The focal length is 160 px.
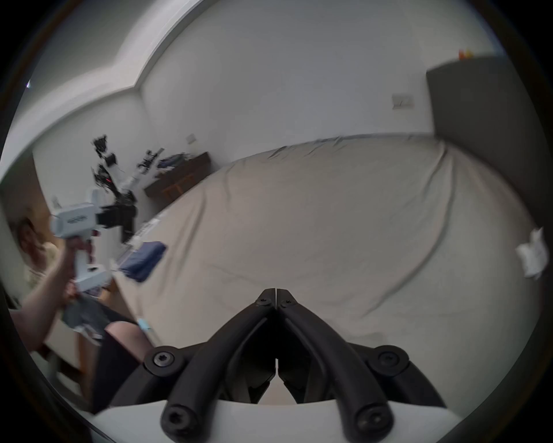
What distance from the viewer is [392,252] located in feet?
0.792

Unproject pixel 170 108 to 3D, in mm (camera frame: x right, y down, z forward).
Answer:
(-1349, -1447, 1458)

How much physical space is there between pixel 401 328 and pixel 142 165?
6.473ft

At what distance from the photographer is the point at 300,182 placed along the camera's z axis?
593 millimetres

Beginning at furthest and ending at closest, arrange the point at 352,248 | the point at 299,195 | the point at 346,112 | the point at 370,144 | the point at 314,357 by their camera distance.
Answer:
the point at 346,112 → the point at 370,144 → the point at 299,195 → the point at 352,248 → the point at 314,357

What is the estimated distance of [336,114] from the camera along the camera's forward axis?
40.55 inches

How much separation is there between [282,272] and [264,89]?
1.442m

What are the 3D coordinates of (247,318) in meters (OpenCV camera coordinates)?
(-0.014, 0.048, 0.072)

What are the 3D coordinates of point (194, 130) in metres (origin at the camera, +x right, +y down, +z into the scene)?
(-0.974, -1.086, 1.597)

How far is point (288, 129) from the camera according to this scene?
4.163ft

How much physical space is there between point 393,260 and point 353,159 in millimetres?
523

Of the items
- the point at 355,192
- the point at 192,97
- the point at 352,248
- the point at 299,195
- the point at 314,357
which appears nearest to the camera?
the point at 314,357

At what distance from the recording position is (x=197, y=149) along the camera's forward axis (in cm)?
177.8

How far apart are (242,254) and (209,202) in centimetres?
52.7

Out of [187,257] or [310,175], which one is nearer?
[187,257]

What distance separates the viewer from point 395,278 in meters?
0.204

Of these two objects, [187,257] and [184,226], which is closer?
[187,257]

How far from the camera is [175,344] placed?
219 mm

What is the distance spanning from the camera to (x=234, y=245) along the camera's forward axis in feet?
1.386

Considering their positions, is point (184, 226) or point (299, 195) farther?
point (184, 226)

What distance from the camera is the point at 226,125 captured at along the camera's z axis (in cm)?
143.5

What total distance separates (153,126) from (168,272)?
2.588m

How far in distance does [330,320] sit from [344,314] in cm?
2.3
